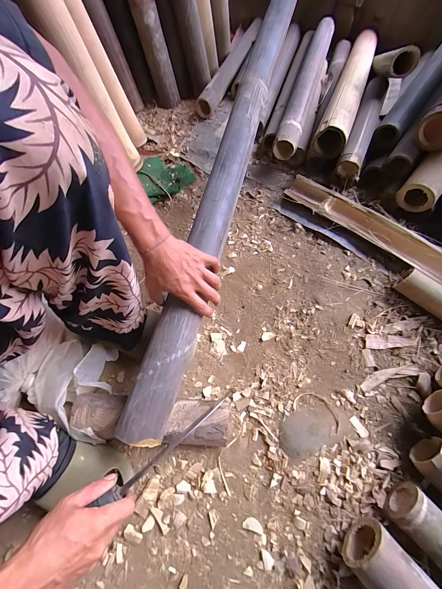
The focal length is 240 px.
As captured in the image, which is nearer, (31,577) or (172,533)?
(31,577)

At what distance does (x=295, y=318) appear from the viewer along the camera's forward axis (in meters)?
0.54

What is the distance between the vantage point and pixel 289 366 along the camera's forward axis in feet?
1.64

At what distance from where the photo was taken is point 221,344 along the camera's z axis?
20.49 inches

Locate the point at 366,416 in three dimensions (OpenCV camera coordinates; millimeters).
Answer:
(275, 231, 455)

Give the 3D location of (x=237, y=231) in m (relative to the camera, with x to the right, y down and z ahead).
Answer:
(0.045, -0.170, 0.645)

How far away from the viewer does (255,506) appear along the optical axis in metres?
0.40

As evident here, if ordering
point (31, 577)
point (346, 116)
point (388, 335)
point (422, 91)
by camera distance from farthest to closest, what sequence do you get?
point (422, 91) → point (346, 116) → point (388, 335) → point (31, 577)

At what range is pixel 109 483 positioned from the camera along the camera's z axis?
325 millimetres

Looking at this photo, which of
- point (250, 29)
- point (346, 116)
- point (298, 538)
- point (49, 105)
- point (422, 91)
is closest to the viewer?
point (49, 105)

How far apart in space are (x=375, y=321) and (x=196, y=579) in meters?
0.55

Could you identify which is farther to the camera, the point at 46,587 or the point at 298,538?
the point at 298,538

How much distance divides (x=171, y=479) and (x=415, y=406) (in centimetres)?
47.3

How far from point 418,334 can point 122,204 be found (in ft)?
2.01

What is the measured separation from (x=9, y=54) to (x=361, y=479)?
644 millimetres

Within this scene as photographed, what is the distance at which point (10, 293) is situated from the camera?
0.26 metres

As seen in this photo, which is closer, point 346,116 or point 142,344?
point 142,344

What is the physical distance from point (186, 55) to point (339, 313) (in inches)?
35.84

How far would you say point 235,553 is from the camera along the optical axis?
15.02 inches

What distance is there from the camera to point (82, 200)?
0.673 ft

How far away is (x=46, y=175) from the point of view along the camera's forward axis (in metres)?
0.17

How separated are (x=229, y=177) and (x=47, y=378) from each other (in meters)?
0.52

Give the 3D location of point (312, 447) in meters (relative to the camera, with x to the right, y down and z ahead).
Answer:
(0.159, 0.266, 0.418)
